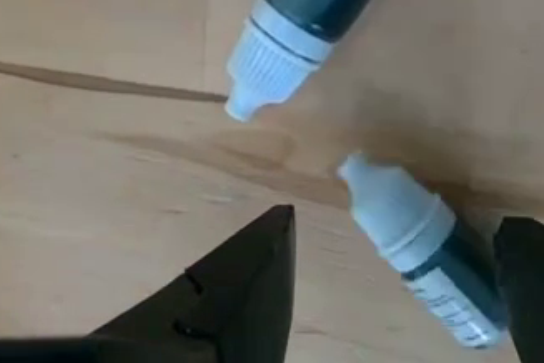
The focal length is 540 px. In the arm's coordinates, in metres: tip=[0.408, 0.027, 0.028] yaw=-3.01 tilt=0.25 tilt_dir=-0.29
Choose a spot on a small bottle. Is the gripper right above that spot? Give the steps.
Small bottle: pixel (416, 232)
Where the gripper would land: (403, 228)
Error right in the picture ≈ 0.002 m
Error up in the picture ≈ 0.000 m
Picture right, in the arm's axes = (cos(yaw), sin(yaw)) = (cos(-3.01), sin(-3.01)) = (-0.991, -0.131)
Picture up, in the arm's axes = (-sin(yaw), cos(yaw)) = (0.131, -0.991)
Move = error right × picture right + error up × picture up = 0.002 × (-0.991, -0.131) + 0.000 × (0.131, -0.991) = (-0.002, 0.000) m
Target = tip + move = (0.408, 0.027) + (-0.002, 0.000) = (0.406, 0.027) m
Length of the move = √((-0.002)² + 0.000²) = 0.002 m
Lined up (within 0.02 m)? 0.002 < 0.02, so yes
